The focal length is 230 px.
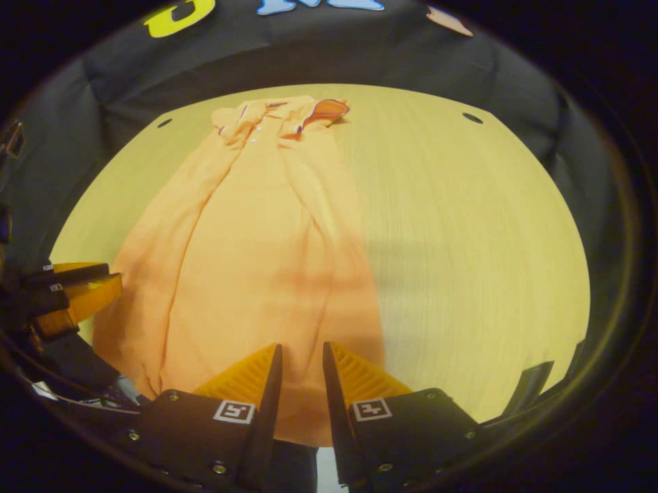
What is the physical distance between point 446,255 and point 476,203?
10.0 centimetres

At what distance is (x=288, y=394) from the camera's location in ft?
0.408

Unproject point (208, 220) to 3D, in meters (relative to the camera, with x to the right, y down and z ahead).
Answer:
(-0.127, -0.032, 0.206)

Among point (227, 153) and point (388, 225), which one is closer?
point (388, 225)

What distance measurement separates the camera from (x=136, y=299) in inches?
6.09

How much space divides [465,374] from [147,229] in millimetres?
374

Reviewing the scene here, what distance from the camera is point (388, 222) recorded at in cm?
20.1

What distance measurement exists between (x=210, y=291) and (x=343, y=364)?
0.131 meters

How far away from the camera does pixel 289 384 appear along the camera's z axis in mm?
129

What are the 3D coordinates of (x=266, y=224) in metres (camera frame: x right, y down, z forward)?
(-0.058, -0.023, 0.200)

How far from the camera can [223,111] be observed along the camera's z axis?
1.075ft

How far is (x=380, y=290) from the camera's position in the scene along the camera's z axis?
6.67 inches

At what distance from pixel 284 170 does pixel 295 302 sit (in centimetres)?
16.9

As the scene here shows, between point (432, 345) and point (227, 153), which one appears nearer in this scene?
point (432, 345)

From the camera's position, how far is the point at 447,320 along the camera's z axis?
0.505ft

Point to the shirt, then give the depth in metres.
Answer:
(259,254), 0.185 metres

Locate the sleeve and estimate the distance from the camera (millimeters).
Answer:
(323,109), 277 millimeters

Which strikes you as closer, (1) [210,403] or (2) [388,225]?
(1) [210,403]

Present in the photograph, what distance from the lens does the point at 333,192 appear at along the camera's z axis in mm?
216
